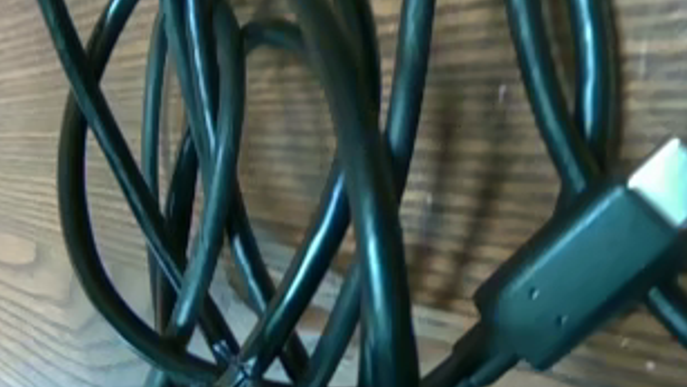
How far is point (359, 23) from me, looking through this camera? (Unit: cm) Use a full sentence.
The distance between the lens and point (359, 23) is 10.5 centimetres.
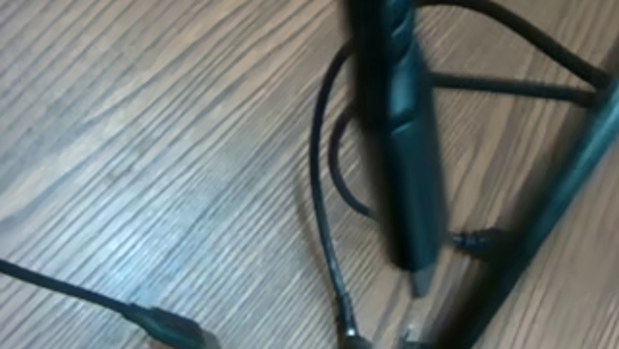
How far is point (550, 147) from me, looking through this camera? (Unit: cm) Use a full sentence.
The distance between the lens and point (550, 147) is 36.8 centimetres.
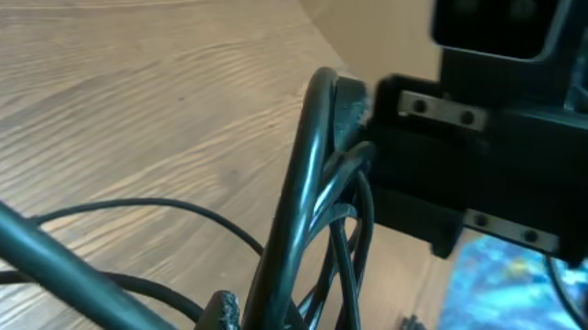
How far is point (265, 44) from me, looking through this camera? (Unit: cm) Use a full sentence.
The distance between the lens and point (265, 44) is 78.1 centimetres.
